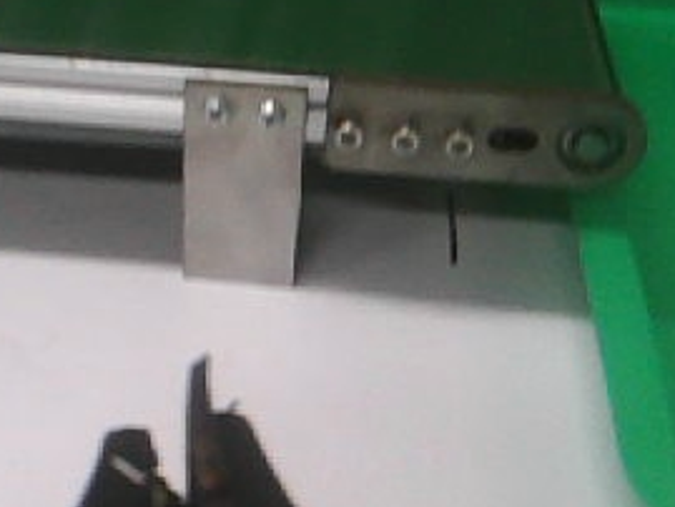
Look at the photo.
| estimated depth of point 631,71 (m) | 0.486 |
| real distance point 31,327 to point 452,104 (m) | 0.132 |
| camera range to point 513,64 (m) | 0.342 |
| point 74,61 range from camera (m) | 0.329 |
